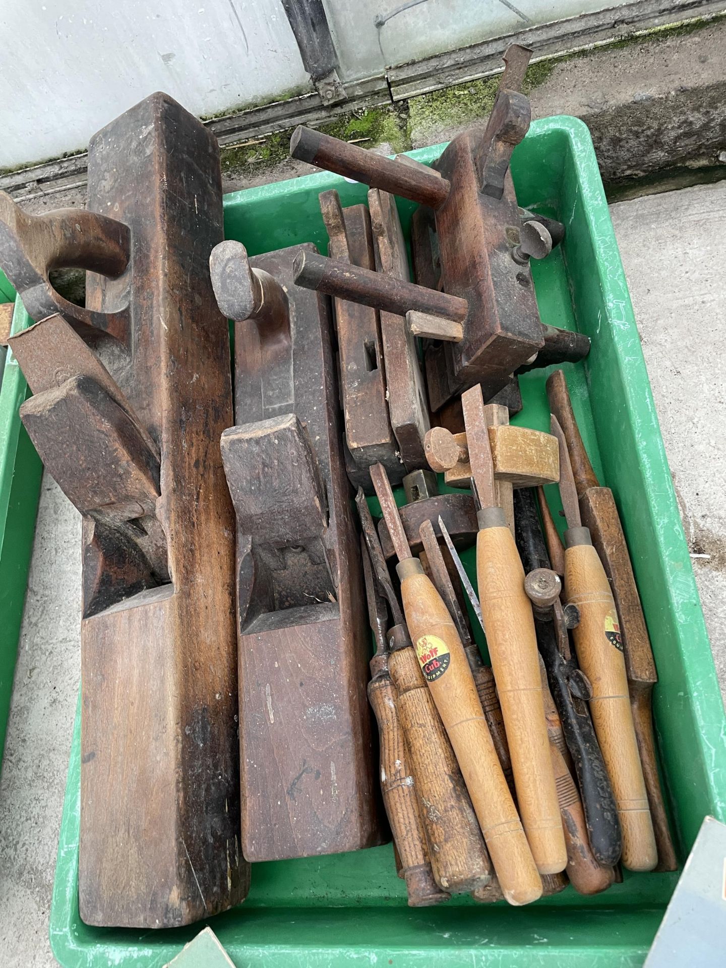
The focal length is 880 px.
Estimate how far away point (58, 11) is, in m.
0.79
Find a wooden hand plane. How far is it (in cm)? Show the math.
Position in the image: (292, 575)
Opposite edges: (268, 255), (316, 851)
Size in pixels = √((316 - 268)² + (851 - 255)²) = 598 px
Real size ≈ 40.7 cm
Depth = focal length · real size / size in pixels = 880 · 40.7 / 598 = 59.9 cm
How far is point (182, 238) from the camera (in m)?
0.69
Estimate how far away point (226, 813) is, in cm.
59.0
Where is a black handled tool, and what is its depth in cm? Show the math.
Position in the image: (569, 691)
Opposite edges: (517, 491), (610, 865)
Size in pixels = √((610 - 517)² + (865 - 491)²) = 385 px
Real size ≈ 25.1 cm
Depth = focal length · real size / size in pixels = 880 · 25.1 / 385 = 57.4 cm
